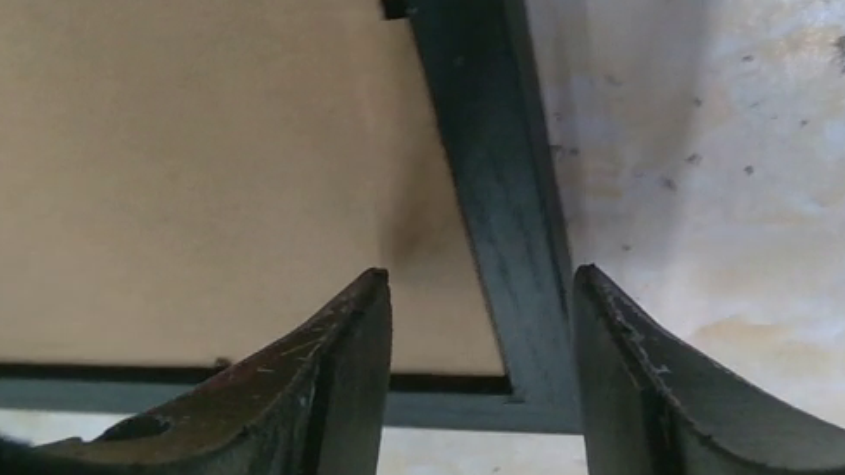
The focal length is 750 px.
Distance from the fingertips to the brown cardboard sheet seen at (106, 154): 0.080 metres.
